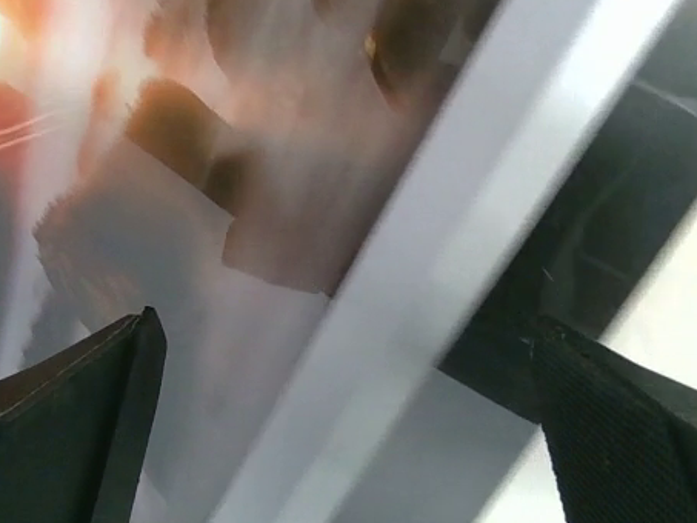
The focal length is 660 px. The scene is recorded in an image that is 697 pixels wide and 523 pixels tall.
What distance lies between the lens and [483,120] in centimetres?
14.0

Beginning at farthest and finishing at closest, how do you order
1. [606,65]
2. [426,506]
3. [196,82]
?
[426,506] > [196,82] > [606,65]

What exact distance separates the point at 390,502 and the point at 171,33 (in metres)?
0.14

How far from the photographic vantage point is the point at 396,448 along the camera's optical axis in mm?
183

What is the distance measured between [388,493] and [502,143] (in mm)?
106

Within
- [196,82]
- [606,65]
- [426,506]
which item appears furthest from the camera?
[426,506]

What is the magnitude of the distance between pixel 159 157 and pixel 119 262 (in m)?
0.03

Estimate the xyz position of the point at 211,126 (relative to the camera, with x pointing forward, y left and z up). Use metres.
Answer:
(0.159, 0.033, 0.033)

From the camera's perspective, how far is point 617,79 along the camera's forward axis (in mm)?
130

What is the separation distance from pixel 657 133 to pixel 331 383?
0.10m

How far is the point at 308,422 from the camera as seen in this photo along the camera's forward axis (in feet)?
0.59

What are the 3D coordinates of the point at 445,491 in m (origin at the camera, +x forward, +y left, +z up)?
(0.185, -0.027, -0.064)

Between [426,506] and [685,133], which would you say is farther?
[426,506]

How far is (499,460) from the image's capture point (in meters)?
0.18

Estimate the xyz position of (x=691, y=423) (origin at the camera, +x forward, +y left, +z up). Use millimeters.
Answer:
(83, -43, -20)

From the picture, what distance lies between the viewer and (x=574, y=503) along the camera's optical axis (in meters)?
0.12

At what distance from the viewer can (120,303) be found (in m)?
0.18

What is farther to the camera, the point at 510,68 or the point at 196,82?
the point at 196,82

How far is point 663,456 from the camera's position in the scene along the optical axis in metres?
0.08

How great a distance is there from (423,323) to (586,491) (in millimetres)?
57

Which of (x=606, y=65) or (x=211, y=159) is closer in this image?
(x=606, y=65)

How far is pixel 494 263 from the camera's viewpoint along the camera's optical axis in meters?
0.15

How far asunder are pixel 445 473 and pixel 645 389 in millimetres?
97
